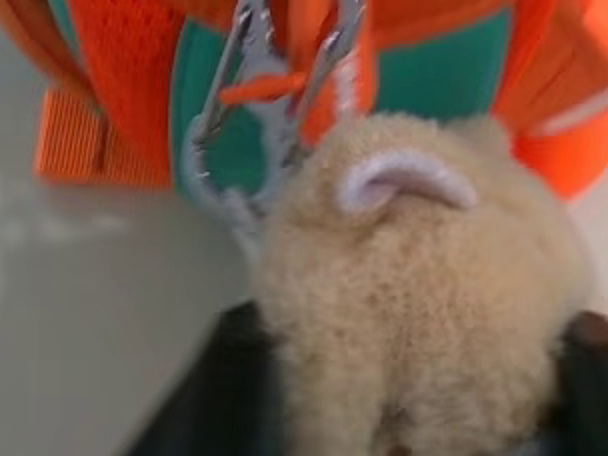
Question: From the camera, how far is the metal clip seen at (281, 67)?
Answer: Around 9.3 cm.

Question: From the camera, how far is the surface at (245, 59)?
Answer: Around 9.3 cm.

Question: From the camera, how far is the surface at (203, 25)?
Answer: Around 10.2 cm.

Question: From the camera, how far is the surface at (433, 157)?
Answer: Around 8.1 cm.

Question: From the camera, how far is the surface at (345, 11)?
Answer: Around 8.7 cm.

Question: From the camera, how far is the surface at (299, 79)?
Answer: Around 9.4 cm.

